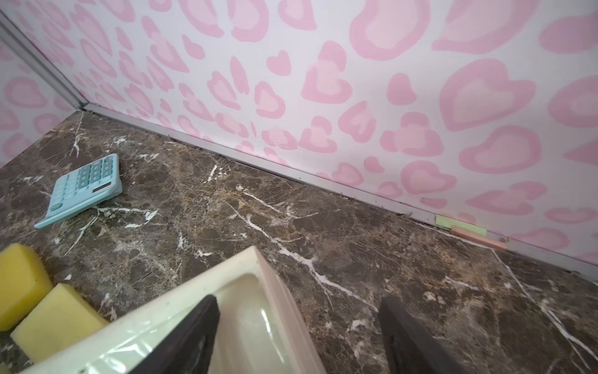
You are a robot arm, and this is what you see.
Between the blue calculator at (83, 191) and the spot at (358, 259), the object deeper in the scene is the blue calculator at (83, 191).
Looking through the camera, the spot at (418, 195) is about 0.35 m away.
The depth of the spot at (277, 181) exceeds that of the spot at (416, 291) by 0.11 m.
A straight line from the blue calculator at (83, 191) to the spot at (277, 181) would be 0.37 m long.
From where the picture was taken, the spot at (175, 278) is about 0.33 m away.
